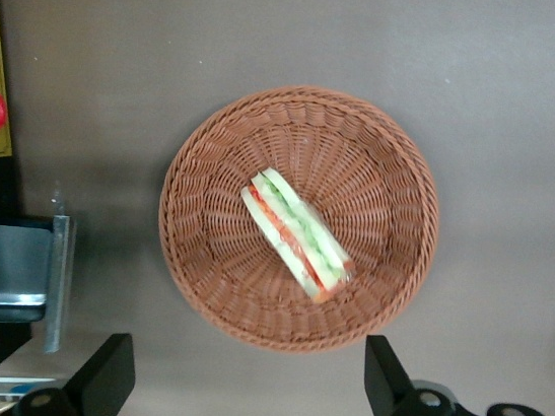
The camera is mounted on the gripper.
Is it the surface at [473, 95] or the surface at [29, 344] that's farther from the camera?

surface at [29, 344]

depth of the surface at [527, 80]
(Unit: cm)

41.7

Guess how far the surface at [459, 183] is from the lens. (Unit: cm)

44.7

